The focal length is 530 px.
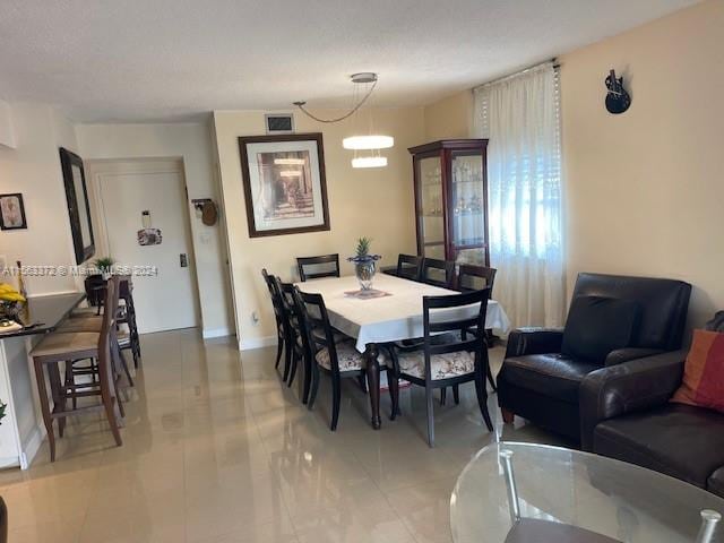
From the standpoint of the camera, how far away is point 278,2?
2.47 m

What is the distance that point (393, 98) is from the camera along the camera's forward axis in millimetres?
5402

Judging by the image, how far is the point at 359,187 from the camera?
5.96 meters

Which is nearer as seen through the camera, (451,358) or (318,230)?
(451,358)

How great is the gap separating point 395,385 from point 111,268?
4.18m

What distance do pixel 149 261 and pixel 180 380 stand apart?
222cm

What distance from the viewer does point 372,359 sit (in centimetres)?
339

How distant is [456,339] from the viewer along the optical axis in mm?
3648

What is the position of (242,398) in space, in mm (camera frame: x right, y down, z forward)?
(-948, 1011, 4223)

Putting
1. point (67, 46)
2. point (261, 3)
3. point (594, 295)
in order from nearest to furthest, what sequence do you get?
1. point (261, 3)
2. point (67, 46)
3. point (594, 295)

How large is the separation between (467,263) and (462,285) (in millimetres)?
1067

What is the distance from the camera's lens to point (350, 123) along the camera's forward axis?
584cm

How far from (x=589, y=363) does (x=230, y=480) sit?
2.18 metres

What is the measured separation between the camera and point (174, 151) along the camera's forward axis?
19.7 ft

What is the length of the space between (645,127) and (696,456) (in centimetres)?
217

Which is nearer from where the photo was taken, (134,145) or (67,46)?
(67,46)

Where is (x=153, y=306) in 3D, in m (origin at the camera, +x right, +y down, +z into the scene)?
(-2.58, 0.43, 6.56)

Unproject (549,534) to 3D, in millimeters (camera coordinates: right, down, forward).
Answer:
(646, 907, 1833)

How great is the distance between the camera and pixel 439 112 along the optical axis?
19.0 ft

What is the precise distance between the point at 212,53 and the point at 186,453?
2.48 meters

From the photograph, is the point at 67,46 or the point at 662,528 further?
the point at 67,46

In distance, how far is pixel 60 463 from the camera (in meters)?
3.32

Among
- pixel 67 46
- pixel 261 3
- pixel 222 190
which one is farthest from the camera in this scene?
pixel 222 190
